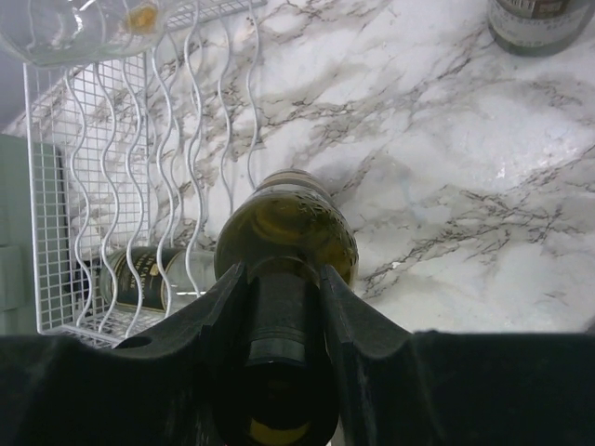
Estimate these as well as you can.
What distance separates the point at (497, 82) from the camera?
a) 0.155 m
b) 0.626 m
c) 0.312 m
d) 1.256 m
c
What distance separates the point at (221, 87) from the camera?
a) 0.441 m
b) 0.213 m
a
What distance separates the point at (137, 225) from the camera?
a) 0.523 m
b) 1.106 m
a
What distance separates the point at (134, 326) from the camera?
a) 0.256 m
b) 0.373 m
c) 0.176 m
b
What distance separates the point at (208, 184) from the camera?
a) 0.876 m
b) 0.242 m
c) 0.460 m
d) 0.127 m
c
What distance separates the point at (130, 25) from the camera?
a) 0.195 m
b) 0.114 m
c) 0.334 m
c
